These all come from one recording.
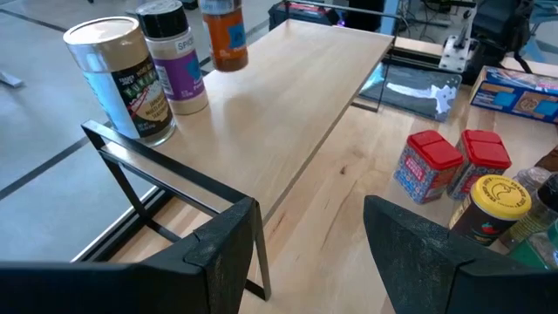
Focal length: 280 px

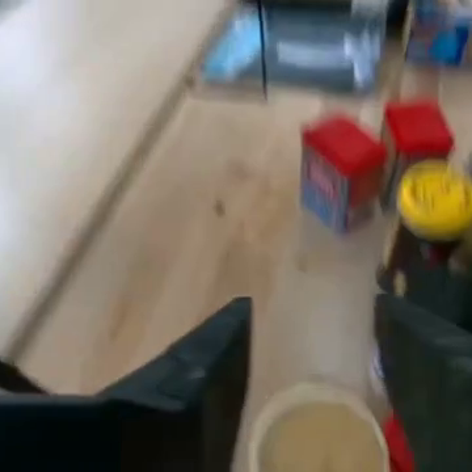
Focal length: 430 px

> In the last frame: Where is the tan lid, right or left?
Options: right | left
right
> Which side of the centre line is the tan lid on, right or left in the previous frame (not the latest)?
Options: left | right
left
